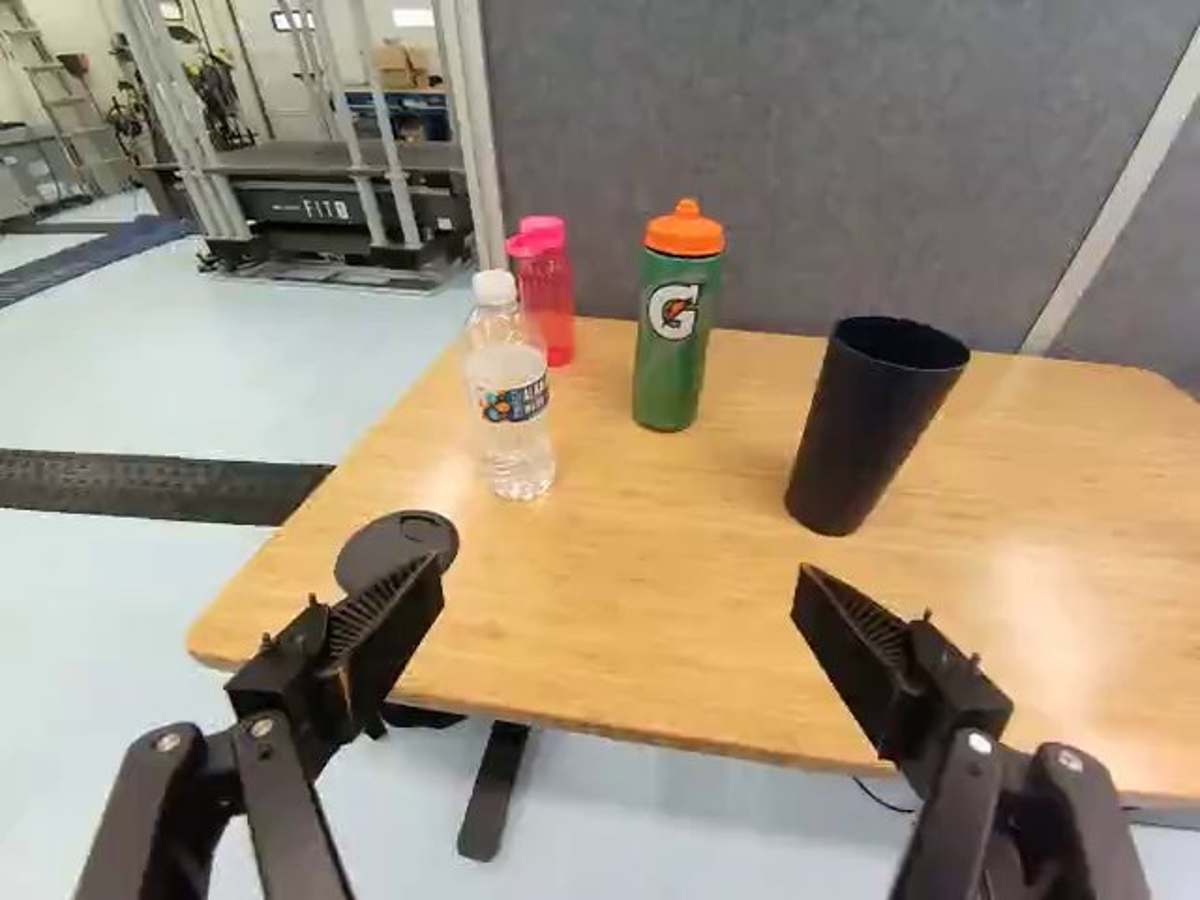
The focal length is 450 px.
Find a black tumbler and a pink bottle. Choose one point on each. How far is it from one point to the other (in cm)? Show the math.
Black tumbler: pixel (867, 432), depth ≈ 31.2 cm
Pink bottle: pixel (548, 300), depth ≈ 54.4 cm
Difference across the image ≈ 31.3 cm
Depth difference = 54.4 − 31.2 = 23.2 cm
Total distance = √(difference across the image² + depth difference²) = √(31.3² + 23.2²) = 39.0 cm
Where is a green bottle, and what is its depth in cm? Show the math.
Pixel: (672, 351)
Opposite edges: (670, 432), (686, 199)
Span in pixels = √((686 − 670)² + (432 − 199)²) = 234 px
Actual span ≈ 21.9 cm
Distance = focal length × actual span ÷ span in pixels = 450 × 21.9 ÷ 234 = 42.1 cm
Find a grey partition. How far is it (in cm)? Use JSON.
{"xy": [750, 169], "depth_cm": 59.4}
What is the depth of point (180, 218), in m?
2.607
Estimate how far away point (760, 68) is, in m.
0.528
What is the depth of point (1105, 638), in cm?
32.1
